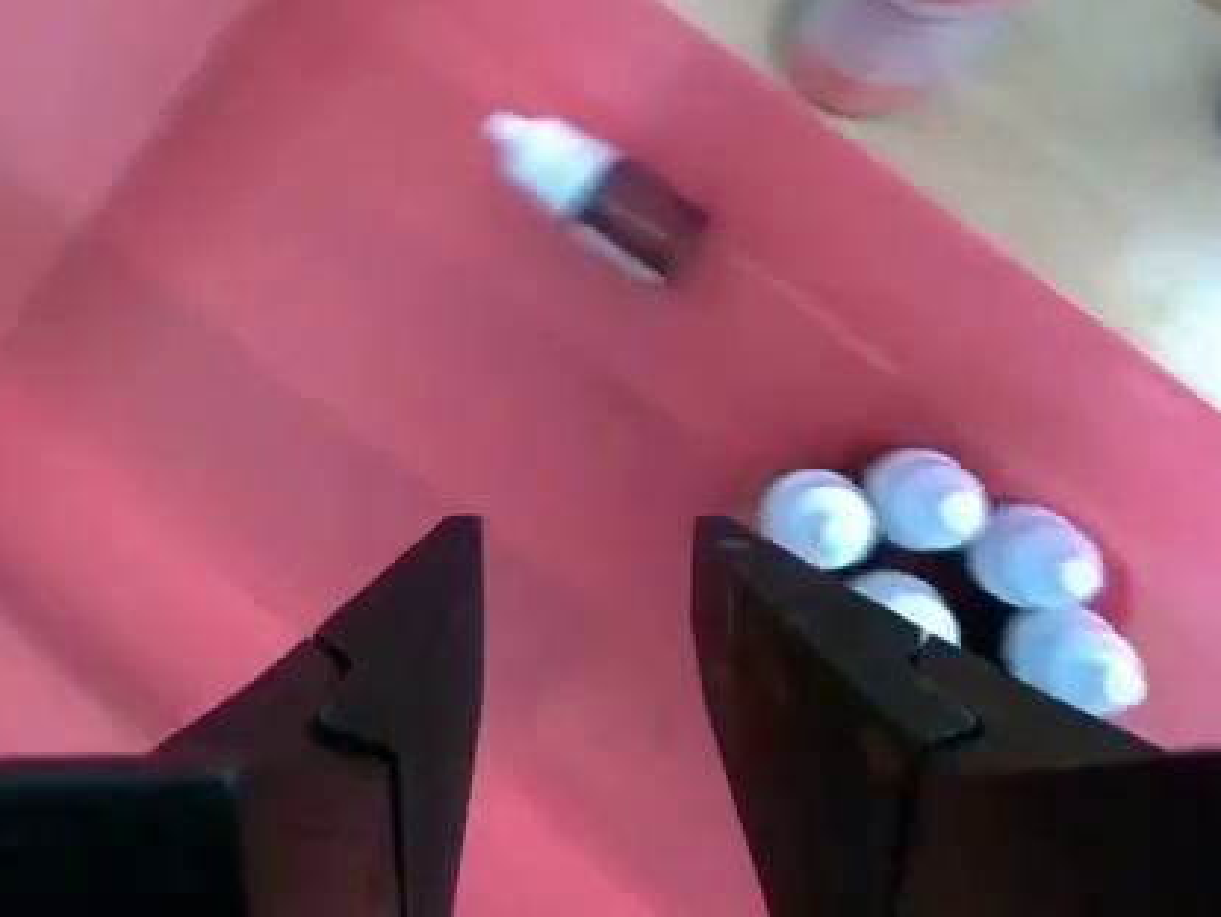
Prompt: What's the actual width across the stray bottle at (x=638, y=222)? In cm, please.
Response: I'd say 1.7cm.

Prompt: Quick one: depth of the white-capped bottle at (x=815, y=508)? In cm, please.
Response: The camera is 16.4cm from the white-capped bottle at (x=815, y=508).

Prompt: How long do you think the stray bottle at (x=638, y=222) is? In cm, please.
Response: Roughly 5.0cm at its longest.

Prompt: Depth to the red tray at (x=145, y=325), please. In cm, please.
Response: 21.7cm from the camera.

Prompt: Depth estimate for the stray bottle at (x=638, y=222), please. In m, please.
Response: 0.191m, roughly.

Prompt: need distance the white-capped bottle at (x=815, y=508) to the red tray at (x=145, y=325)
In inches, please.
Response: The distance is about 5.9in.

